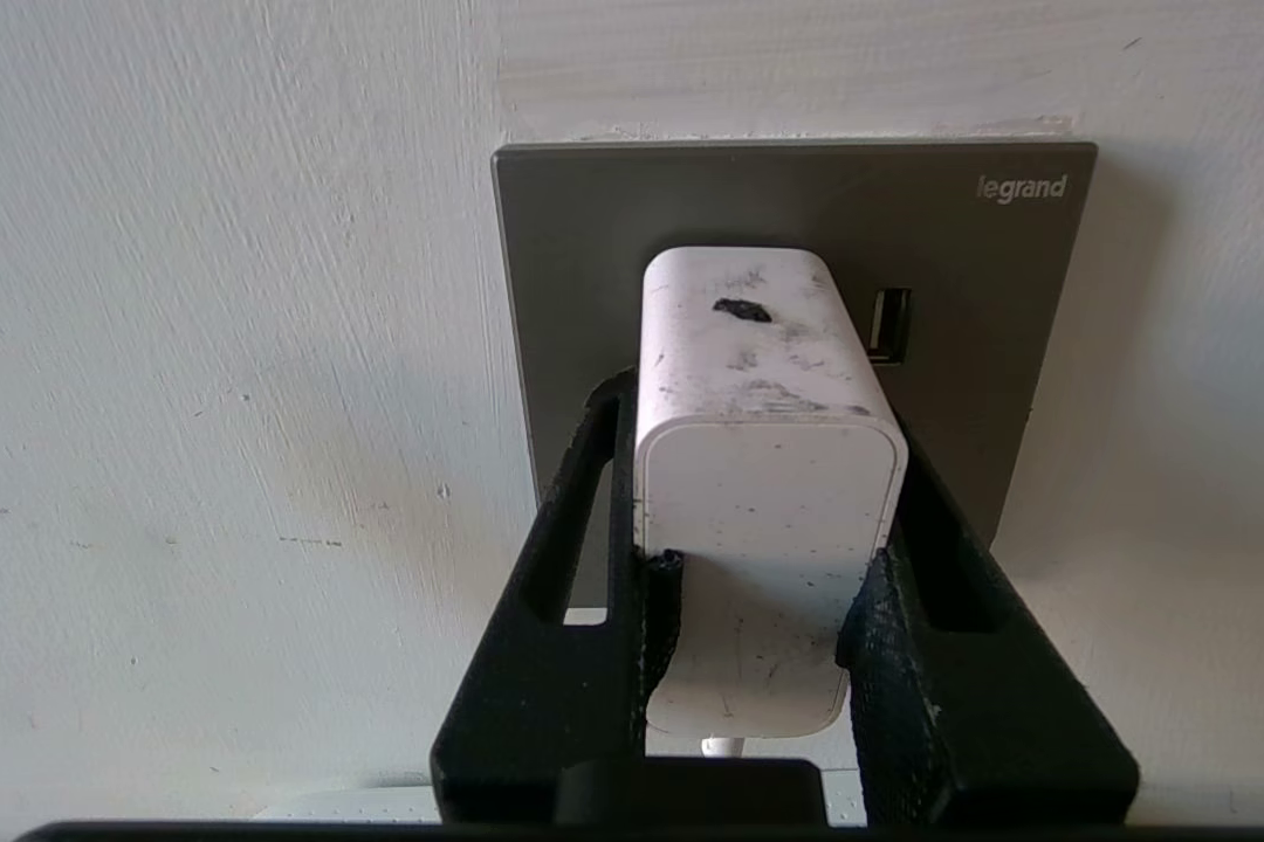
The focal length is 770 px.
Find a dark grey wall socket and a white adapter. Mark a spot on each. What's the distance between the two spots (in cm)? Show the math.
Dark grey wall socket: at (935, 223), depth: about 12.6 cm
White adapter: at (769, 466), depth: about 9.0 cm
Difference in the image plane: about 5.0 cm
Depth difference = 12.6 - 9.0 = 3.6 cm
Straight-line distance = sqrt(difference in the image plane^2 + depth difference^2) = sqrt(5.0^2 + 3.6^2) = 6.2 cm
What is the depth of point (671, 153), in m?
0.12
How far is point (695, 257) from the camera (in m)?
0.12
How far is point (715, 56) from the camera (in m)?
0.12
